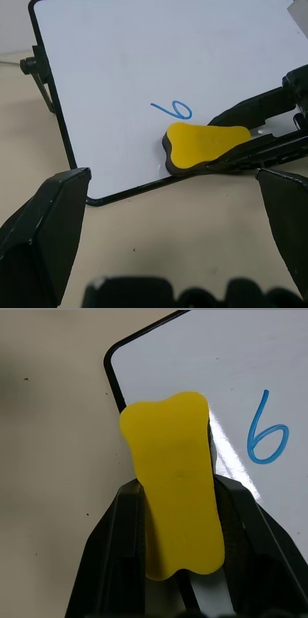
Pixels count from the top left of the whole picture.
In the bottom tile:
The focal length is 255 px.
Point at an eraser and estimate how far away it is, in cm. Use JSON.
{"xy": [176, 483], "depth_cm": 8.6}
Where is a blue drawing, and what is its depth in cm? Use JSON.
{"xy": [267, 431], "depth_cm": 10.9}
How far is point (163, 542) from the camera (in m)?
0.087
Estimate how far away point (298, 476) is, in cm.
10.1
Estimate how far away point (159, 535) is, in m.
0.087
